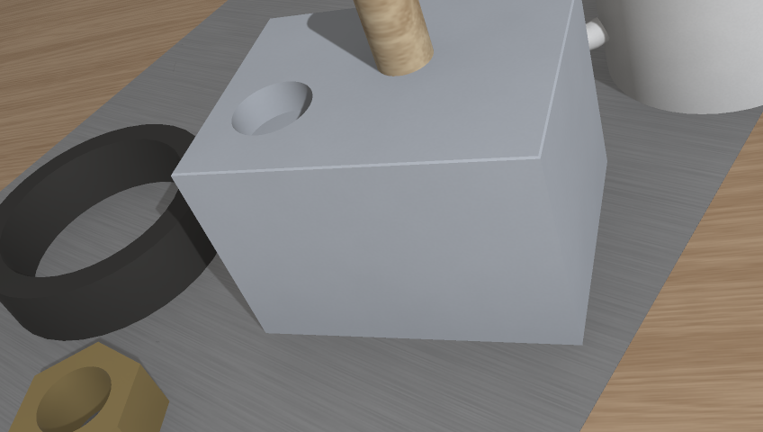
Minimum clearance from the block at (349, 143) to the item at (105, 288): 0.036 m
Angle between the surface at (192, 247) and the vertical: 0°
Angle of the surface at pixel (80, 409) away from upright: 0°
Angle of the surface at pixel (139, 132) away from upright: 90°
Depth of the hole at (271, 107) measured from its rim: 0.011 m
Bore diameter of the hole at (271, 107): 0.025 m
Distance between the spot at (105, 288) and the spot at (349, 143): 0.121 m
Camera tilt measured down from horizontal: 40°
